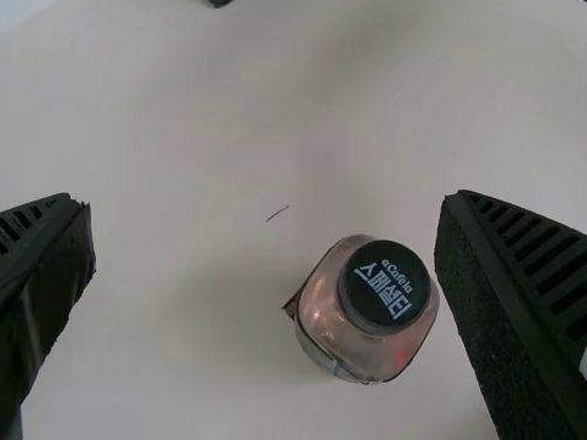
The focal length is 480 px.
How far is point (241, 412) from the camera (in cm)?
32.6
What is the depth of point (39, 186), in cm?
39.1
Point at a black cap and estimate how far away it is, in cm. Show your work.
Position in the image: (384, 287)
Endpoints: (357, 327), (409, 249)
Apparent size = √((409 − 357)² + (327 − 249)²) = 94 px
True size ≈ 4.0 cm
Depth = focal length × true size ÷ apparent size = 480 × 4.0 ÷ 94 = 20.4 cm
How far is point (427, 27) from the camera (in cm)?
48.0
